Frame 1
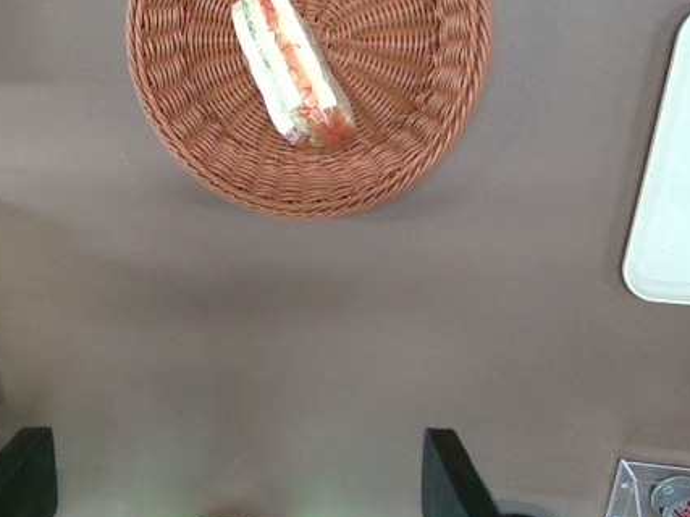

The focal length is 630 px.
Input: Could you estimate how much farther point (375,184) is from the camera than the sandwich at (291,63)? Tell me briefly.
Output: Point (375,184) is farther by 3.4 inches.
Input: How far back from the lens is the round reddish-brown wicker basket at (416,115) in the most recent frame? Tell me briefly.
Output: The depth is 21.7 inches.
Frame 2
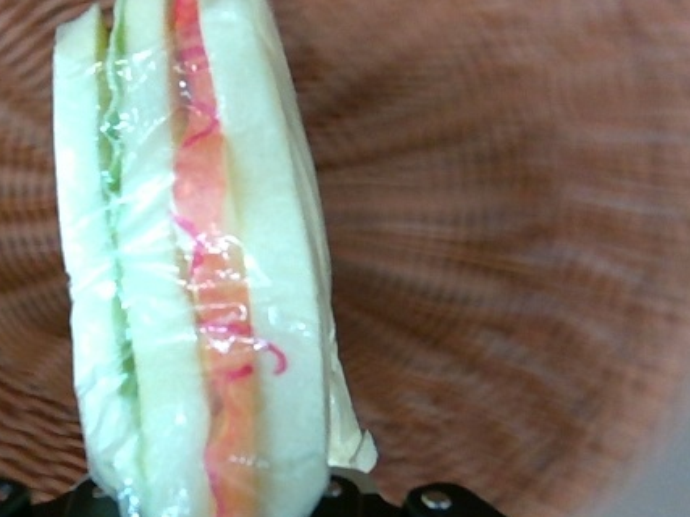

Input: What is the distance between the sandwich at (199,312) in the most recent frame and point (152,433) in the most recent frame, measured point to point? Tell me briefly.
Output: Close to 0.8 inches.
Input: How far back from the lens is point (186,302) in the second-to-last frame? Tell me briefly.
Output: The depth is 25.0 inches.
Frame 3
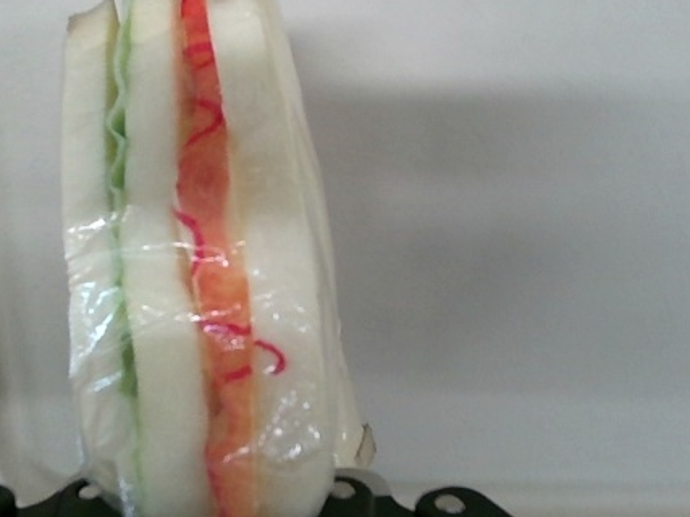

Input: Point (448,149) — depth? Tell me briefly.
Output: Roughly 9.3 inches from the viewpoint.
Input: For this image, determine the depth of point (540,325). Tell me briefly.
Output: Maybe 10.6 inches.
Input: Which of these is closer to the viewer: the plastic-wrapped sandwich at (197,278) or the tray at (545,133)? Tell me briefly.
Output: Should be the plastic-wrapped sandwich.
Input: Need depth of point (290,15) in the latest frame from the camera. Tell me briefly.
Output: The depth is 8.4 inches.
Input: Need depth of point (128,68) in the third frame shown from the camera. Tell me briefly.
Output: Depth: 4.4 inches.
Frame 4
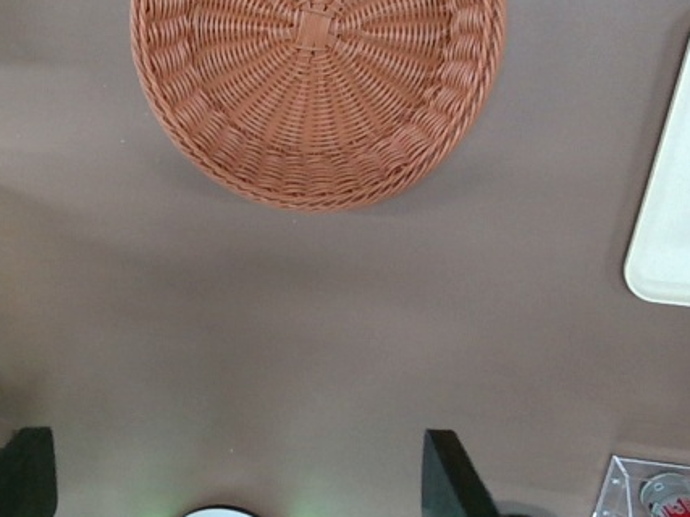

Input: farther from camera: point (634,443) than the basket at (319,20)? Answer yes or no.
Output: Yes.
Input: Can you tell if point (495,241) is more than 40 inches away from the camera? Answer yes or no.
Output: No.
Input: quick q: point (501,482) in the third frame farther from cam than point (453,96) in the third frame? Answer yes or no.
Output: Yes.
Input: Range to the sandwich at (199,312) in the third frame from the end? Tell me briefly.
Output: It's 4.1 inches away.
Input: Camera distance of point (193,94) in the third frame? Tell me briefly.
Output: 4.3 inches, roughly.
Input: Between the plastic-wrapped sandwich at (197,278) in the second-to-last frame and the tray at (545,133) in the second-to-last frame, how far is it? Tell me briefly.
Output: roughly 6.8 inches
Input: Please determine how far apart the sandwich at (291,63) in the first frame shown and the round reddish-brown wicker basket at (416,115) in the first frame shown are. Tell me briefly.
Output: 5.4 inches
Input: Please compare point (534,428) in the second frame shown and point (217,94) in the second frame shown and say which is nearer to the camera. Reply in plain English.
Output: Point (217,94) in the second frame shown, by the look of it.
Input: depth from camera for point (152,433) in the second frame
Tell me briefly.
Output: Depth: 4.0 inches.
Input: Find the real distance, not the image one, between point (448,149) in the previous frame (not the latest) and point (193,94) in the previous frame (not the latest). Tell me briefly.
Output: About 5.7 inches, straight-line.
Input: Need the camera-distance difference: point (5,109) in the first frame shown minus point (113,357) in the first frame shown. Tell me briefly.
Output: I'd say -3.4 inches.
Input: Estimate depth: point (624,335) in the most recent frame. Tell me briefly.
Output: Its depth is about 24.9 inches.
